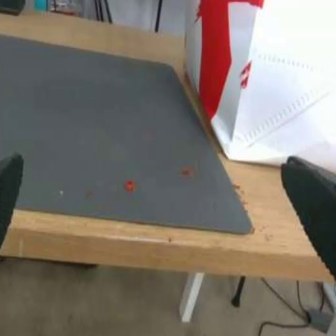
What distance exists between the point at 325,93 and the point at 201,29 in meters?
0.148

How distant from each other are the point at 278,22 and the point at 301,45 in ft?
0.098

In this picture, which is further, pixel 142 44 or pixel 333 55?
pixel 142 44

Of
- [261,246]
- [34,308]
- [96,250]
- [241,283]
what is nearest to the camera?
[96,250]

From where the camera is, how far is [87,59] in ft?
1.744

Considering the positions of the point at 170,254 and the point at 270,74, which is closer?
the point at 170,254

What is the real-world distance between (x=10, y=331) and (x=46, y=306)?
5.76 inches

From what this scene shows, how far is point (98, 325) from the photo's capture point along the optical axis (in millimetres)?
1129

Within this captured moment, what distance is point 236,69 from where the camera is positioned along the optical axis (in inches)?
13.71

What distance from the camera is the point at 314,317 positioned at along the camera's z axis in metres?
1.477

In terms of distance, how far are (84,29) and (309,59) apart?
524 mm

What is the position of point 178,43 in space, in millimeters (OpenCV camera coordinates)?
(25, -237, 798)

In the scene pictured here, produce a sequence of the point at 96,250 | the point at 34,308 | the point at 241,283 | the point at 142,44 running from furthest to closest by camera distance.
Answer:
1. the point at 241,283
2. the point at 34,308
3. the point at 142,44
4. the point at 96,250

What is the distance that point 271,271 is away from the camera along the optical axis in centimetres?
26.5

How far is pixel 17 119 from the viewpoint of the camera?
0.322 meters

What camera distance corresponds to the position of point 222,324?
1309mm

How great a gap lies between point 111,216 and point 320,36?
0.817 ft

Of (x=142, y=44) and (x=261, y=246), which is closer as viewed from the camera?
(x=261, y=246)

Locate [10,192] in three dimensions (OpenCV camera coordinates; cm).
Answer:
(-5.5, 0.6, 10.1)

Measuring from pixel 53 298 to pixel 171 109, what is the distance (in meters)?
0.945

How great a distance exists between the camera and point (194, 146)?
14.63 inches

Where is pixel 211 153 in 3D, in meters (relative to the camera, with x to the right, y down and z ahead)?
(0.049, -0.012, 0.364)

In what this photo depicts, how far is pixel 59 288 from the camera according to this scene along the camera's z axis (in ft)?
3.905
